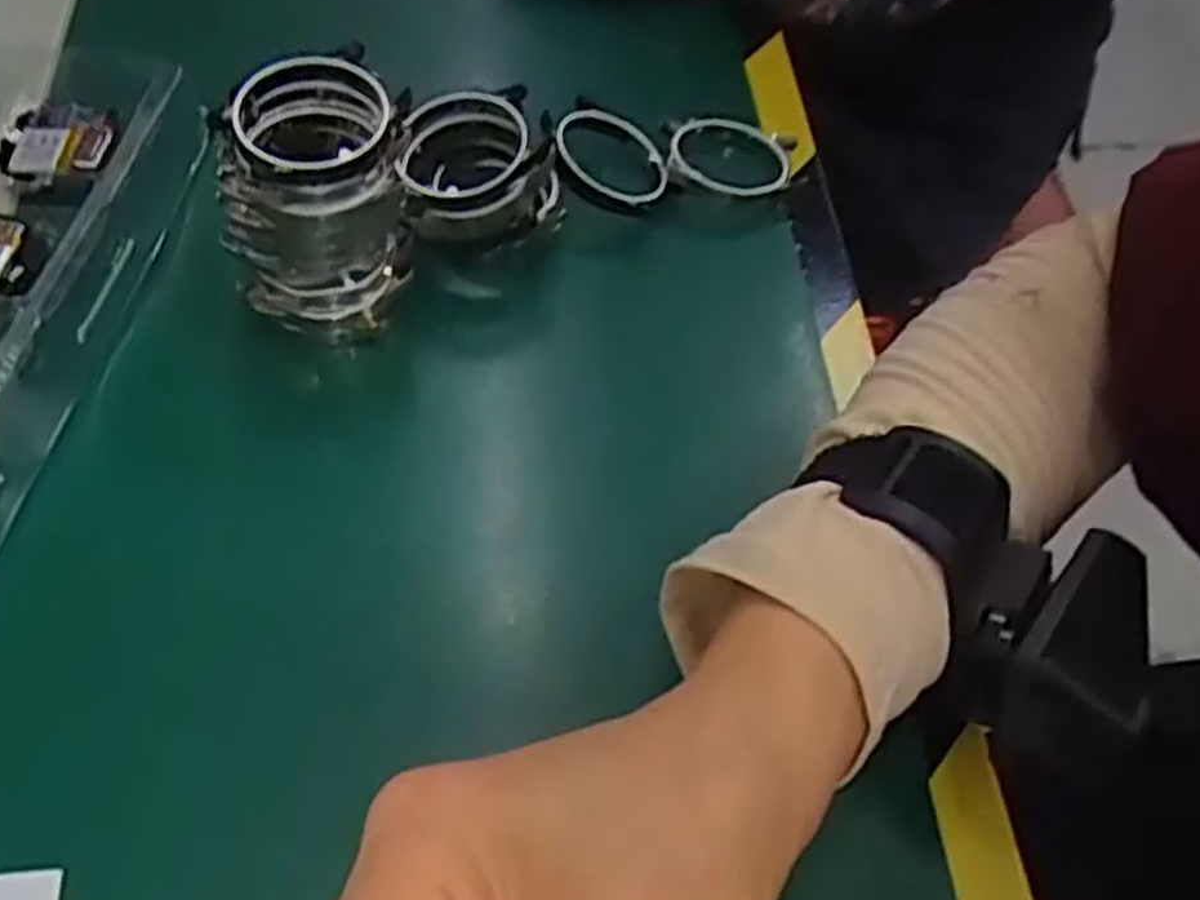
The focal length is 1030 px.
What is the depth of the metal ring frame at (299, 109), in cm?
29.8
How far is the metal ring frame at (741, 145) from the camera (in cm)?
38.8
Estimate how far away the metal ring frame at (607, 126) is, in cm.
37.9
